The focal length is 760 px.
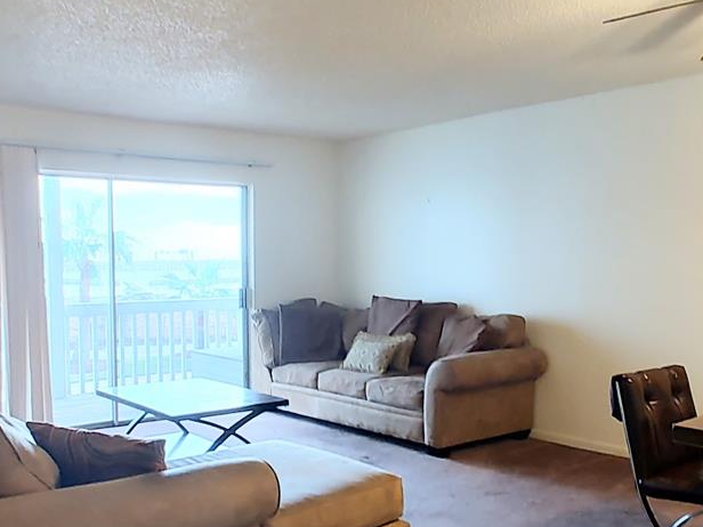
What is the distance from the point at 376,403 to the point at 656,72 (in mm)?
2796

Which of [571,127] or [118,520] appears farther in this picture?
[571,127]

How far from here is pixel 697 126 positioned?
445cm

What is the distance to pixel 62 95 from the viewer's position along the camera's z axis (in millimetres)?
5119

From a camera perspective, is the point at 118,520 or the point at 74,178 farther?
the point at 74,178

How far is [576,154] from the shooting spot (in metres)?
5.11

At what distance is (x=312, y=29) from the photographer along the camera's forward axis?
356 cm

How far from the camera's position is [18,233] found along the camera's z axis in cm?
544

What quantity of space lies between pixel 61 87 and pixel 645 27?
3440 millimetres

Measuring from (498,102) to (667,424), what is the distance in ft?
9.46

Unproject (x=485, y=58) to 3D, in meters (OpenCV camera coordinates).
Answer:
(0.72, -1.09, 4.07)

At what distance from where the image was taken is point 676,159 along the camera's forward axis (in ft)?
15.0

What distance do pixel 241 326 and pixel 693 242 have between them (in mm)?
3872

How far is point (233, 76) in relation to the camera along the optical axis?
4.54 meters

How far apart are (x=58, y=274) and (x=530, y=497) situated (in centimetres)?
387

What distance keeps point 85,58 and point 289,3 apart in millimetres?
1480

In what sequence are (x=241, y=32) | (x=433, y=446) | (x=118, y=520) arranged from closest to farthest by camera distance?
(x=118, y=520) → (x=241, y=32) → (x=433, y=446)

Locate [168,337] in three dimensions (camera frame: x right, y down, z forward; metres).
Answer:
(-1.53, 0.63, 6.46)

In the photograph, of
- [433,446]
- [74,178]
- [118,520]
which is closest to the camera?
[118,520]

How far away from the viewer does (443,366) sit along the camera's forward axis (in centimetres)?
483

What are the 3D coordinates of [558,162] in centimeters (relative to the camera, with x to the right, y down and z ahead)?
(143, -70, 522)

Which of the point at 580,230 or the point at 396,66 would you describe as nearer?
the point at 396,66

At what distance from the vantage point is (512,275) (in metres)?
5.55
